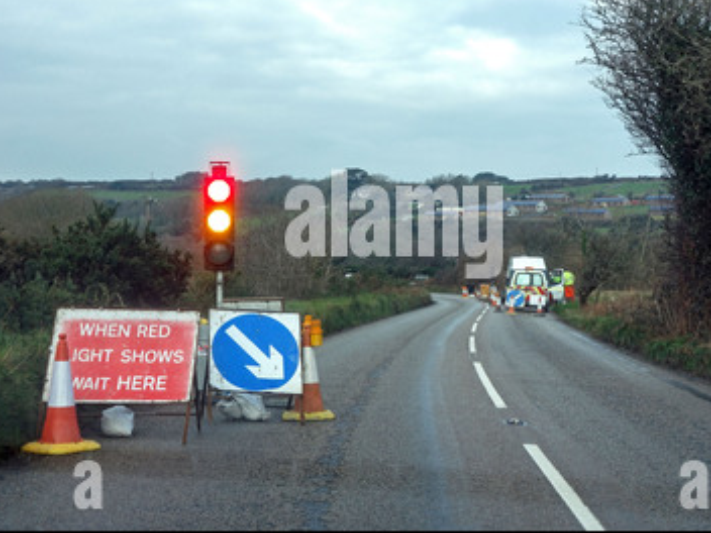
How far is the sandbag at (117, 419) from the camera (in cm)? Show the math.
Endpoints: (100, 421), (134, 421)
True size ~ 32.8 cm
Size in pixels = 134 - 100 = 34 px
Focal length ~ 960 px
Depth = focal length * true size / size in pixels = 960 * 32.8 / 34 = 926.1 cm
